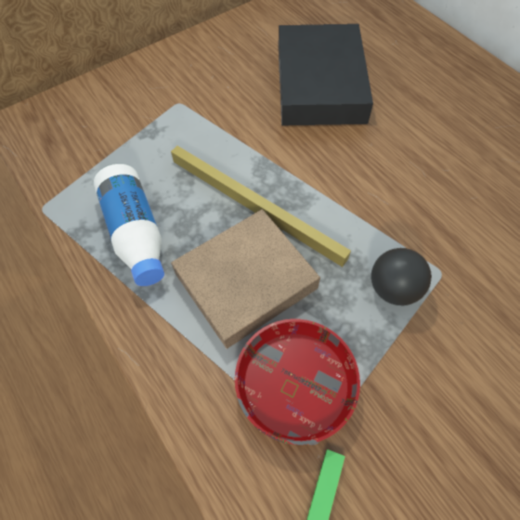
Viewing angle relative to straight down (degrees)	29
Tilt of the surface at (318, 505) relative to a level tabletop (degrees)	0
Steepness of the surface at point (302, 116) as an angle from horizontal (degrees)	90
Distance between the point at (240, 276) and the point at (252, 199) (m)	0.101
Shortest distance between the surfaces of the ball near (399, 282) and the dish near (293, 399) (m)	0.060
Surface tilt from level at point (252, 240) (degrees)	0
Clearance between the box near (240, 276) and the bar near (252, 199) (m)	0.006
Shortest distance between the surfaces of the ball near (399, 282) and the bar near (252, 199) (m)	0.028
